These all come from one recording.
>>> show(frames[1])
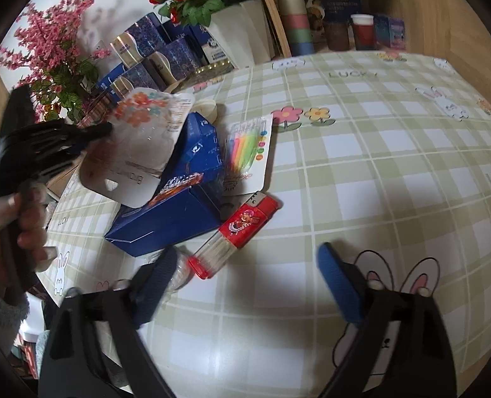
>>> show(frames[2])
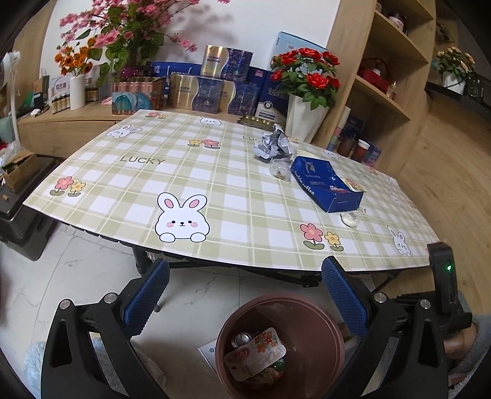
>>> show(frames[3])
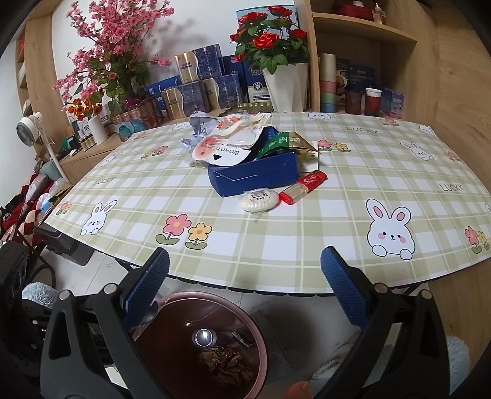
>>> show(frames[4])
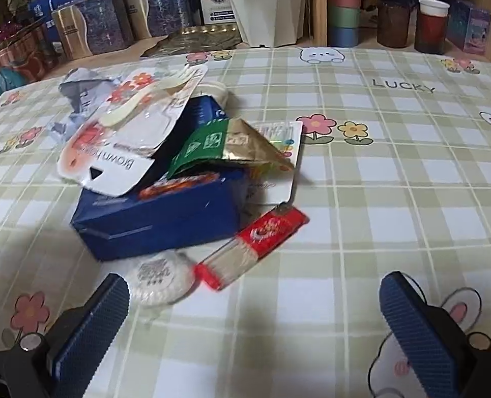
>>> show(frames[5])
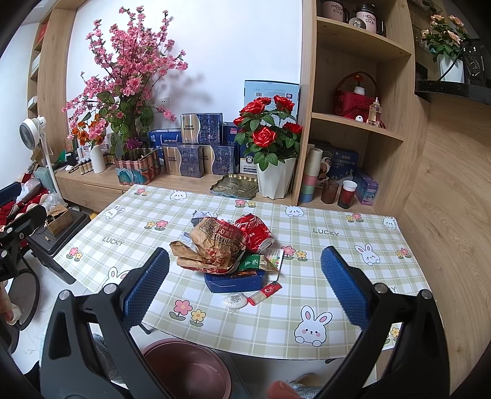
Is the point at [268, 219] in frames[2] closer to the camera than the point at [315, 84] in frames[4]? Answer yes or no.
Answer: yes
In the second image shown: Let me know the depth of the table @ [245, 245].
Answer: approximately 24 cm
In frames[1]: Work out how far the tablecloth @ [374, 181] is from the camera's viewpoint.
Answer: approximately 14 cm
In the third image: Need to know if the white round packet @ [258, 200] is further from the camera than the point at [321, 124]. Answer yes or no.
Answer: no
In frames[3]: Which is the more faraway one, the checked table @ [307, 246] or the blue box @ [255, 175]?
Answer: the blue box
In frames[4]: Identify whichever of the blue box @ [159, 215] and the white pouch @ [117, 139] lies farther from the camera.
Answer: the white pouch
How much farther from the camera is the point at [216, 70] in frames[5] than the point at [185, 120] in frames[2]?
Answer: 32 cm
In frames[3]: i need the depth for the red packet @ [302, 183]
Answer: approximately 26 cm
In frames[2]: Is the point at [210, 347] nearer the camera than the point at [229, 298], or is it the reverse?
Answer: the point at [210, 347]
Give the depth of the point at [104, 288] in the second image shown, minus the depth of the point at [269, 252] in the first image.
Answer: 37 cm
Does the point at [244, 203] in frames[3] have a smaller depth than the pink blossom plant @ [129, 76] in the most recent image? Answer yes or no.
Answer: yes
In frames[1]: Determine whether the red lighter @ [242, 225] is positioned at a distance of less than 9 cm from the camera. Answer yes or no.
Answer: no
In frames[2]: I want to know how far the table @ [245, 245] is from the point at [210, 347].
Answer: approximately 44 cm
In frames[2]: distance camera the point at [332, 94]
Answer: approximately 58 cm
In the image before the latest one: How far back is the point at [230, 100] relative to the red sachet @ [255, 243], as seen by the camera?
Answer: approximately 16 cm
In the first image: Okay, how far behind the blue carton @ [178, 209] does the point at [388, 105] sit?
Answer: approximately 3 cm
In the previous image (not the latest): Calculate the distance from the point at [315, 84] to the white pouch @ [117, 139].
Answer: approximately 25 cm
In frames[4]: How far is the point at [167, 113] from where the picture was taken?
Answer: approximately 27 cm
